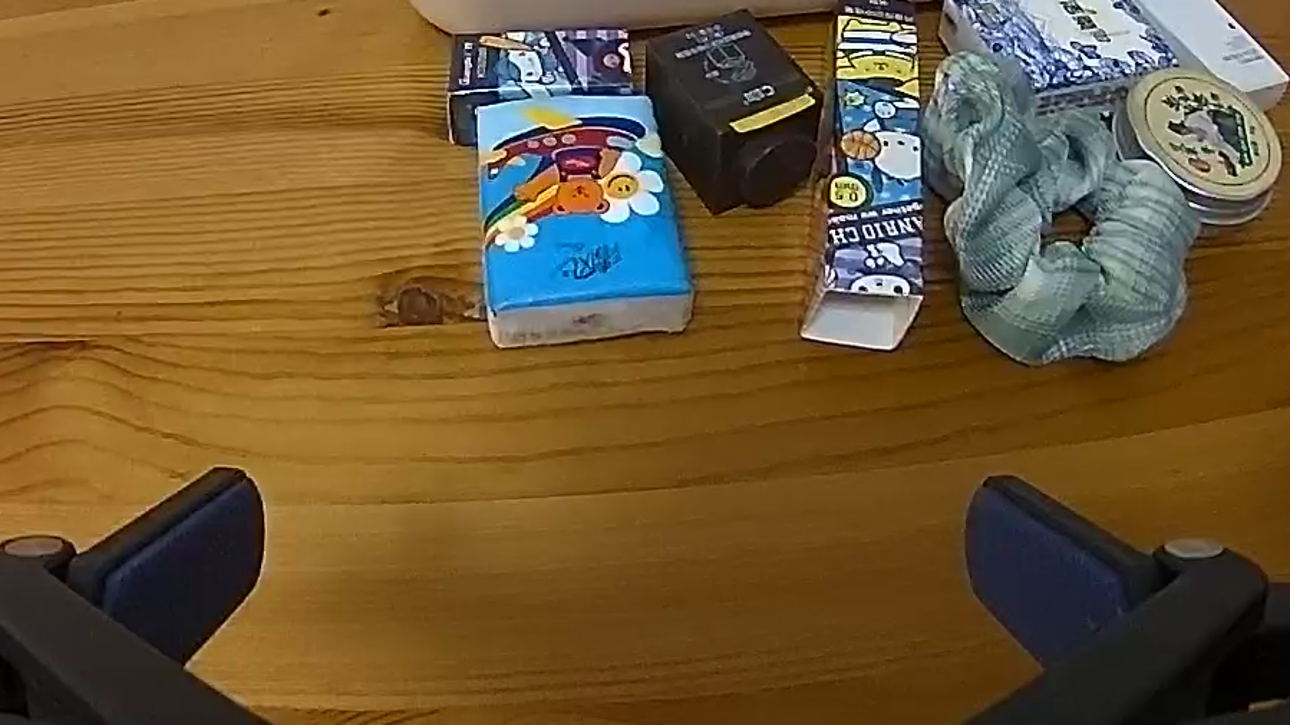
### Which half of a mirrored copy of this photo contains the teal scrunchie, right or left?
left

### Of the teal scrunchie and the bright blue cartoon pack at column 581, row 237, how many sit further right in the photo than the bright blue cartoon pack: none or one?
one

